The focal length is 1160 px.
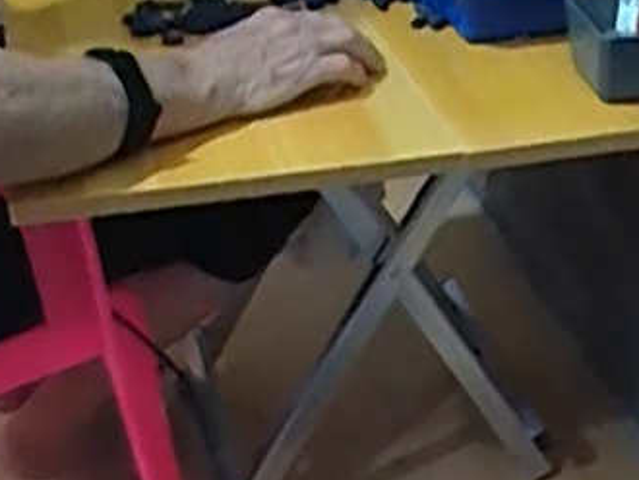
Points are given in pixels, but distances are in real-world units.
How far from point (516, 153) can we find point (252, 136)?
0.184 m

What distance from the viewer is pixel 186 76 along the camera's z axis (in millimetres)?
783

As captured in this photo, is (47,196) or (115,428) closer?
(47,196)

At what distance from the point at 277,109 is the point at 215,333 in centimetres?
52.8

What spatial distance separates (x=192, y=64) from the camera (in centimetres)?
79.0

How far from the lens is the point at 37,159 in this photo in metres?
0.767

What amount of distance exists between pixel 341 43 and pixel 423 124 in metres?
0.088

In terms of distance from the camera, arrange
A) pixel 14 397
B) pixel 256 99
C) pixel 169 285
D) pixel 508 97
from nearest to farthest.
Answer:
pixel 256 99, pixel 508 97, pixel 169 285, pixel 14 397

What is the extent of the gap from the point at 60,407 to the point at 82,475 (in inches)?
3.33

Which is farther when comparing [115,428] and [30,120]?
[115,428]

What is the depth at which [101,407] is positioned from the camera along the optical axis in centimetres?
116.3

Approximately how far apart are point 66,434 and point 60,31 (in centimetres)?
40.6

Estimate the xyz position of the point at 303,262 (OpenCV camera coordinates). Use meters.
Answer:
(-0.018, 0.024, 1.278)

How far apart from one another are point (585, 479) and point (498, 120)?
50.3 cm

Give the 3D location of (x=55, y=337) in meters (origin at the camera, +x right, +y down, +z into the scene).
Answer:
(-0.216, 0.080, 0.953)

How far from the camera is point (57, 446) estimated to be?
1191 millimetres

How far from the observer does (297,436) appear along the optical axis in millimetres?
1130

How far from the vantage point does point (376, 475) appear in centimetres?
125.5

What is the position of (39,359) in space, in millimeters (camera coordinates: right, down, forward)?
(-231, 98, 963)

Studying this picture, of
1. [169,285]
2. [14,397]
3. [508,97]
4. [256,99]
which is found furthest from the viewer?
[14,397]

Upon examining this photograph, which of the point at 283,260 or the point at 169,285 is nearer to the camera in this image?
the point at 169,285

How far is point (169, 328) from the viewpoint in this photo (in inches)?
44.10

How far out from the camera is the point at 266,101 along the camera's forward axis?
827 mm
